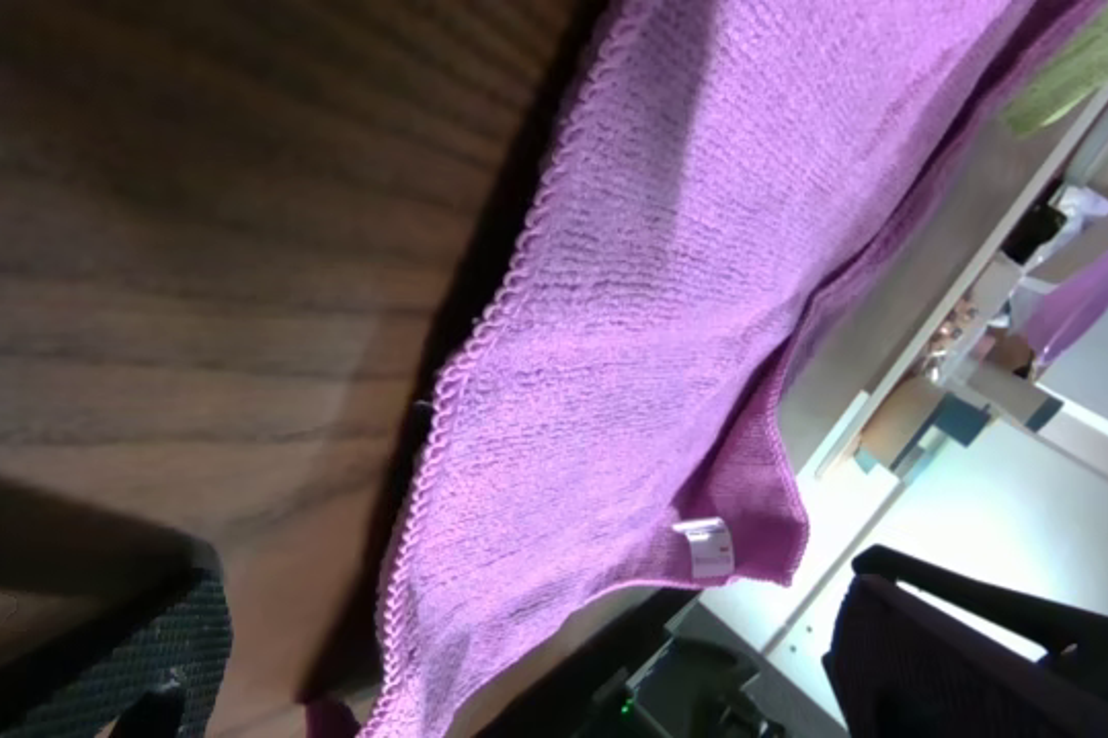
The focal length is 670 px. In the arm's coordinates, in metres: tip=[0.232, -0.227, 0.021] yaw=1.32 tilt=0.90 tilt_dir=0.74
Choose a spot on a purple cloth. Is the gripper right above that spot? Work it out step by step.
Purple cloth: at (772, 115)
Going straight down, the gripper lands at: (361, 456)
Gap right in the picture ~ 0.108 m
Gap up in the picture ~ 0.018 m
Picture right, in the arm's axes = (cos(yaw), sin(yaw)) = (cos(1.32), sin(1.32)) = (0.248, 0.969)
Picture up, in the arm's axes = (-sin(yaw), cos(yaw)) = (-0.969, 0.248)
Move = gap right * picture right + gap up * picture up = 0.108 * (0.248, 0.969) + 0.018 * (-0.969, 0.248) = (0.009, 0.109) m
Target = tip + move = (0.232, -0.227) + (0.009, 0.109) = (0.241, -0.118) m
Distance to move = sqrt(0.009**2 + 0.109**2) = 0.109 m
Lined up (within 0.02 m)? 0.109 >= 0.02, so no
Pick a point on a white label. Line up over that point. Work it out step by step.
White label: at (708, 531)
Going straight down, the gripper lands at: (361, 456)
Gap right in the picture ~ 0.120 m
Gap up in the picture ~ -0.169 m
Picture right, in the arm's axes = (cos(yaw), sin(yaw)) = (cos(1.32), sin(1.32)) = (0.248, 0.969)
Picture up, in the arm's axes = (-sin(yaw), cos(yaw)) = (-0.969, 0.248)
Move = gap right * picture right + gap up * picture up = 0.120 * (0.248, 0.969) + (-0.169) * (-0.969, 0.248) = (0.194, 0.074) m
Target = tip + move = (0.232, -0.227) + (0.194, 0.074) = (0.426, -0.153) m
Distance to move = sqrt(0.194**2 + 0.074**2) = 0.208 m
Lined up before the move (within 0.02 m)? 0.208 >= 0.02, so no
